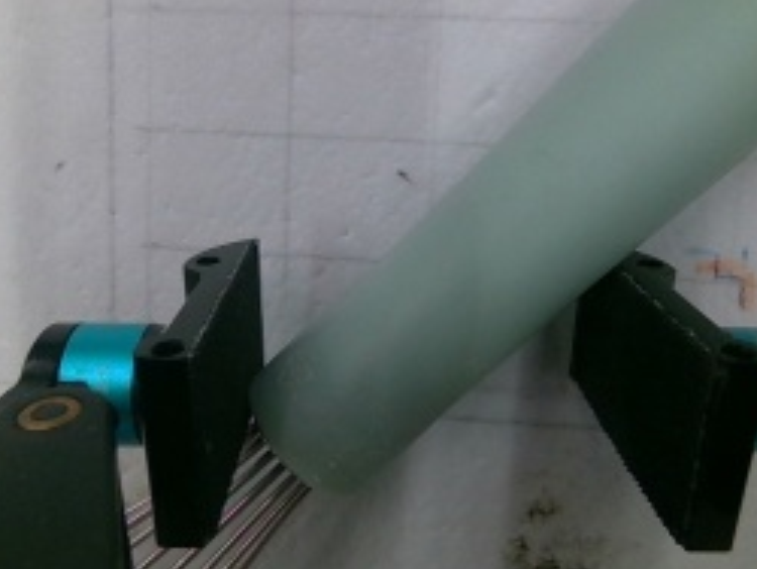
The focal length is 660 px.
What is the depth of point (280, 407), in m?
0.088
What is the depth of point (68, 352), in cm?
7.5
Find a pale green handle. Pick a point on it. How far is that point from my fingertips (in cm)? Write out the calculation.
Where the fingertips would meet: pixel (416, 297), depth ≈ 11.2 cm
Pale green handle: pixel (719, 52), depth ≈ 8.0 cm
Forward = object depth − fingertip depth = 8.0 − 11.2 = -3.2 cm
Right of the fingertips ≈ 3.4 cm
Down from the fingertips ≈ -3.2 cm
Distance = √(forward² + right² + down²) = √((-3.2)² + 3.4² + (-3.2)²) = 5.7 cm
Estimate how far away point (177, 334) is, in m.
0.070
